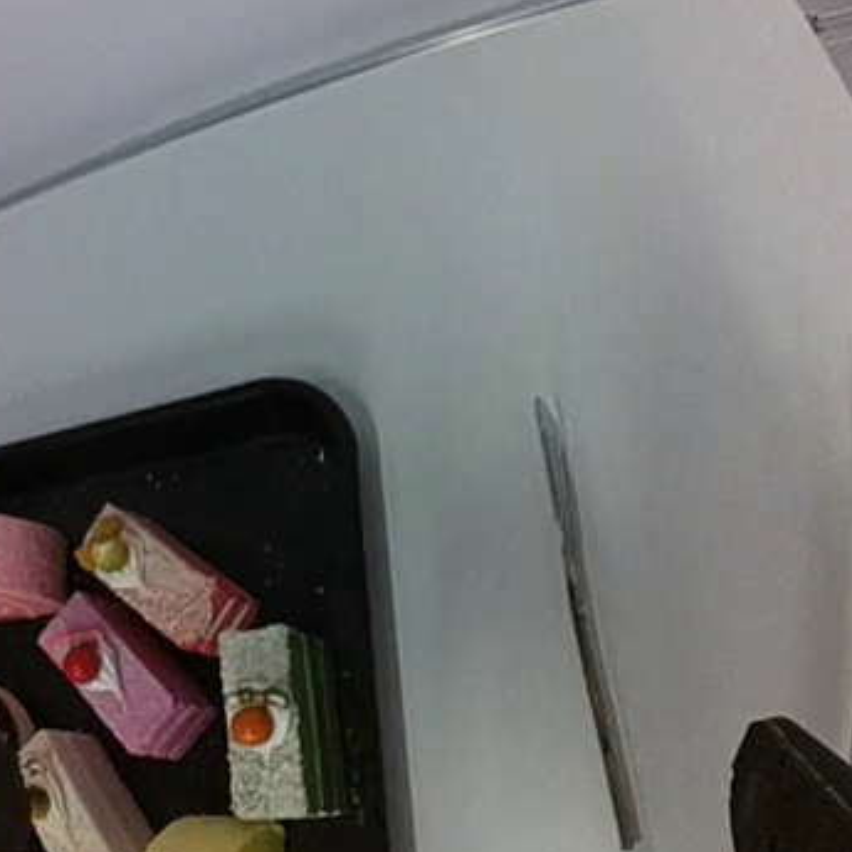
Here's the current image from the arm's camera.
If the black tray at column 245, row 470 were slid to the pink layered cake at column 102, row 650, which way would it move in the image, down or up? down
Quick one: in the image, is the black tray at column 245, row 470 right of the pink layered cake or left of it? right
